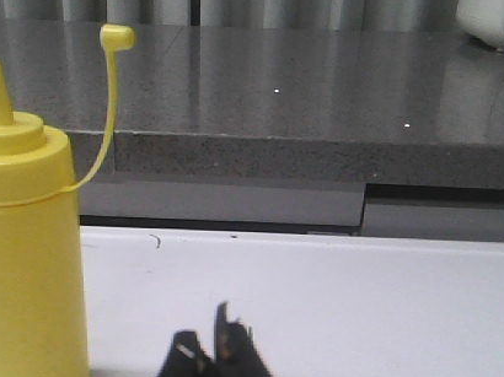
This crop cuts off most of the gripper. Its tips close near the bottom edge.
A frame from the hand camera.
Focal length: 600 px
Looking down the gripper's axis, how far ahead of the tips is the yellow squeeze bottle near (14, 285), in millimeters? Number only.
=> 159
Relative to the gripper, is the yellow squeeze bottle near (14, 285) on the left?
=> yes
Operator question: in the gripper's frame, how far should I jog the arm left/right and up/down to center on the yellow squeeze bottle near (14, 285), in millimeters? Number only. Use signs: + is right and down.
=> [-93, 65]
